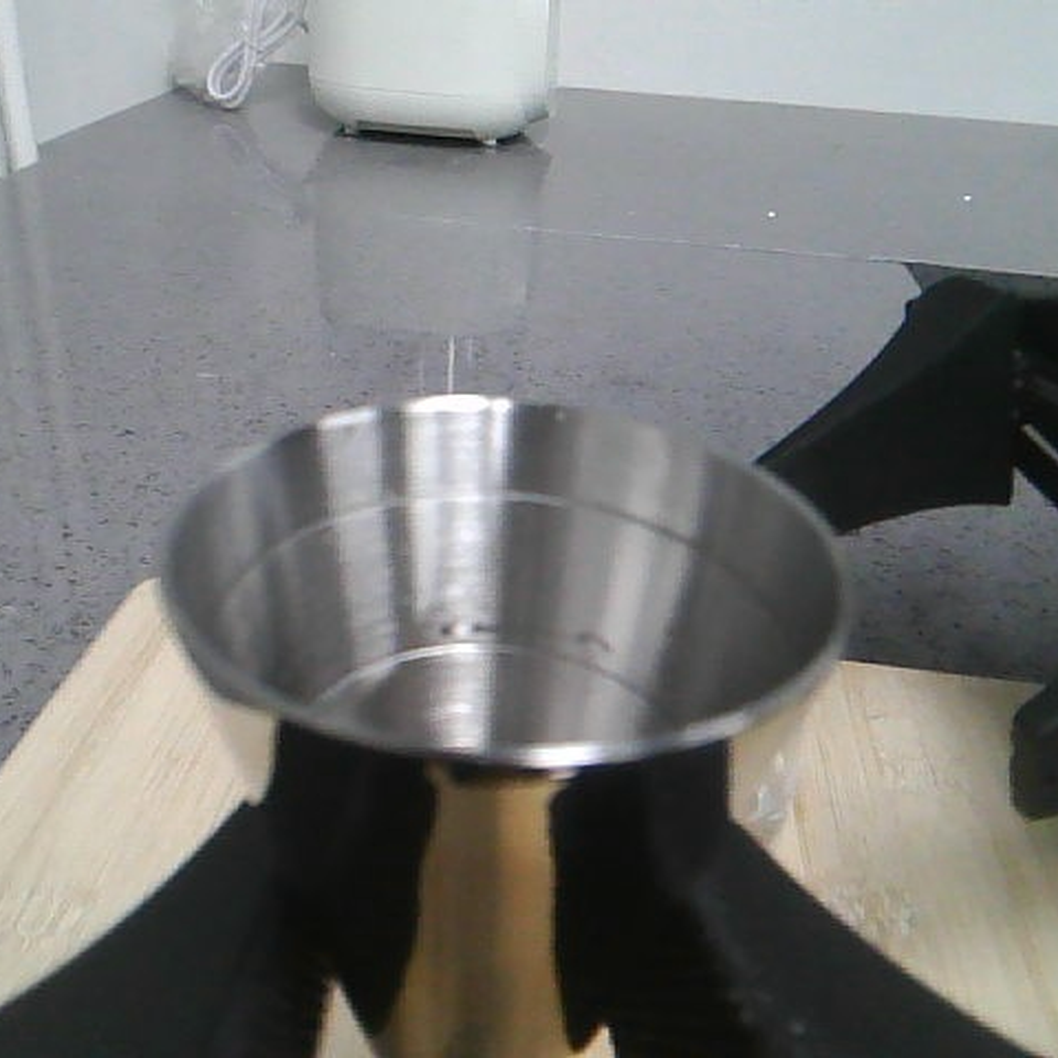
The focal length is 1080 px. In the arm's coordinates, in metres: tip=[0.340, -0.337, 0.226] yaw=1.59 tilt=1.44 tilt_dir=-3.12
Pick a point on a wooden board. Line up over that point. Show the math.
Wooden board: at (1043, 926)
Where the gripper would land: (475, 793)
Error right in the image ≈ 0.116 m
Error up in the image ≈ 0.065 m (as if seen from straight overhead; perspective puts the point's pixel below the landing spot)
Image right, in the arm's axes = (cos(yaw), sin(yaw)) = (cos(1.59), sin(1.59)) = (-0.019, 1.000)
Image up, in the arm's axes = (-sin(yaw), cos(yaw)) = (-1.000, -0.019)
Move = error right * image right + error up * image up = 0.116 * (-0.019, 1.000) + 0.065 * (-1.000, -0.019) = (-0.067, 0.115) m
Target = tip + move = (0.340, -0.337) + (-0.067, 0.115) = (0.273, -0.222) m
Length of the move = sqrt((-0.067)^2 + 0.115^2) = 0.133 m
Already lined up (within 0.02 m)? 0.133 >= 0.02, so no
